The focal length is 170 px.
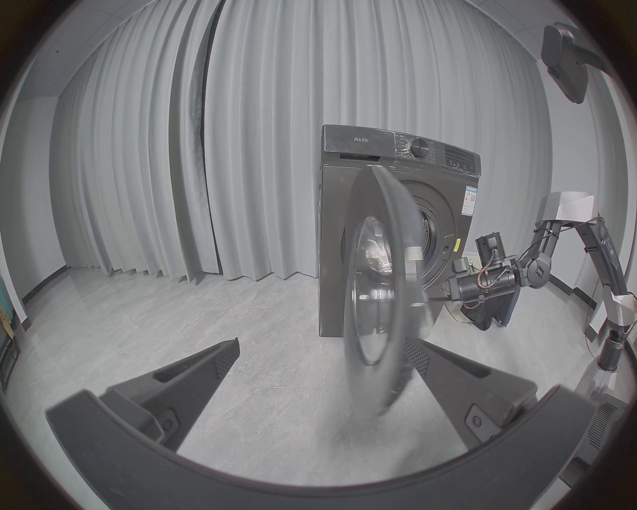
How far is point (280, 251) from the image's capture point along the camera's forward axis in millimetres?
1125

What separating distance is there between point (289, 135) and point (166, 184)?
81.6 centimetres

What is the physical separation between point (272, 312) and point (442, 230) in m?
0.911

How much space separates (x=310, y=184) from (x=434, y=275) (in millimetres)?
797

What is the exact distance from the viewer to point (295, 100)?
0.798m

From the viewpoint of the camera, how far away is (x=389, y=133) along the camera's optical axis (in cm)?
42.8

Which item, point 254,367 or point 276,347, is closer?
point 254,367

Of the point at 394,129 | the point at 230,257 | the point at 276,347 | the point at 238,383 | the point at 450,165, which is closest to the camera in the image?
the point at 450,165

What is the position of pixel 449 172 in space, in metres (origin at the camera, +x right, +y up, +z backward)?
(0.442, 0.276, -0.460)

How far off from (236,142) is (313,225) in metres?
0.687

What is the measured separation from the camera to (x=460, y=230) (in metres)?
0.546

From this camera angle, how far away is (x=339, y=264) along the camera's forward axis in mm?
594

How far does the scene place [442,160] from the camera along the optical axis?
0.443 m

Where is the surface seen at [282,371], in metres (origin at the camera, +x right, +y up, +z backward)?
(-0.140, -0.468, -0.602)

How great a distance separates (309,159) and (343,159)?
0.539m

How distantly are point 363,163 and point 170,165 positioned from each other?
1102 millimetres

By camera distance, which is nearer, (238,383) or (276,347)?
(238,383)

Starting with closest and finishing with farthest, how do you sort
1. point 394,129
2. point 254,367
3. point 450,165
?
point 450,165 < point 254,367 < point 394,129

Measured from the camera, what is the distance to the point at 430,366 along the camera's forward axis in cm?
6.8

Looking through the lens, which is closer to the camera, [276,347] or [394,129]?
[276,347]

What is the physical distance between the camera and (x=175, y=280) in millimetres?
1166

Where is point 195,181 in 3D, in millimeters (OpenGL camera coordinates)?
(-762, 458, -886)

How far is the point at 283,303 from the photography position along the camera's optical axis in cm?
99.8
